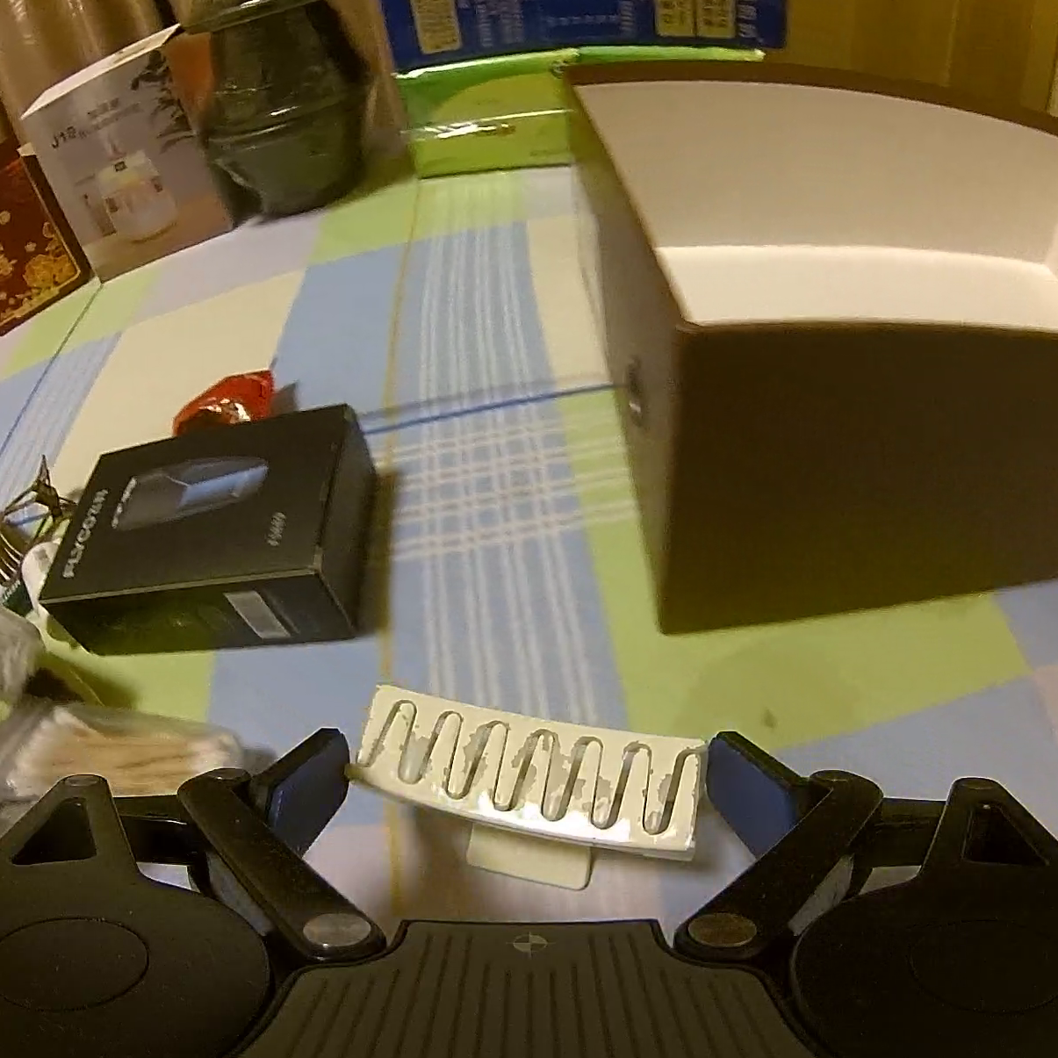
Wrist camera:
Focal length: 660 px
breadth of the white wavy-slotted plastic clip = 2.4 cm.
spatial distance the white wavy-slotted plastic clip at (534, 782) to the open brown cardboard box at (924, 467) = 12.3 cm.
